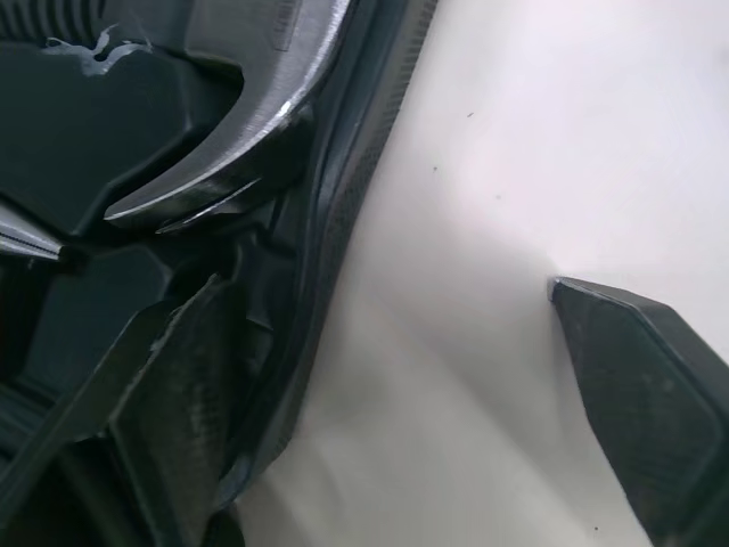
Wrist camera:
From this vantage point, how far off is point (493,193) in mm? Answer in JSON.
=> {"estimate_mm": 103}
Compute the depth of point (128,87) in camera coordinates. Use mm. Answer in JSON.
=> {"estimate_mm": 94}
What distance is point (590,312) from the camera at in mm? Answer in JSON.
=> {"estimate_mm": 81}
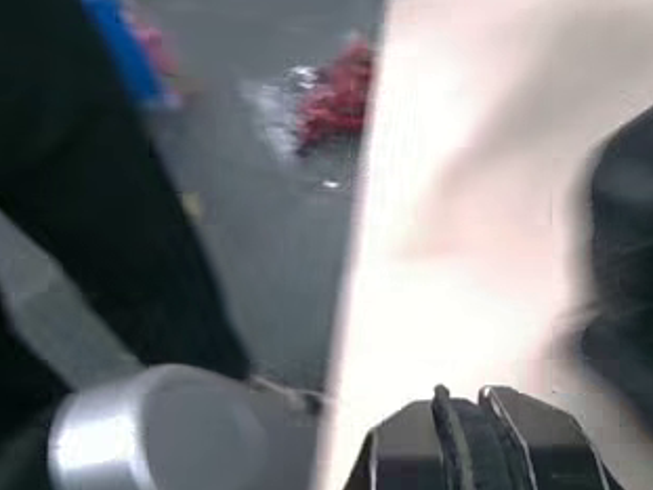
From this vantage point, how far off is point (131,293) in mm? Answer in JSON.
=> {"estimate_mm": 898}
Compute the depth of point (376,301) in camera coordinates. Use mm. Answer in JSON.
=> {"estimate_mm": 200}
What distance is point (187,434) from the camera at in mm? Answer in JSON.
=> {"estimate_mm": 341}
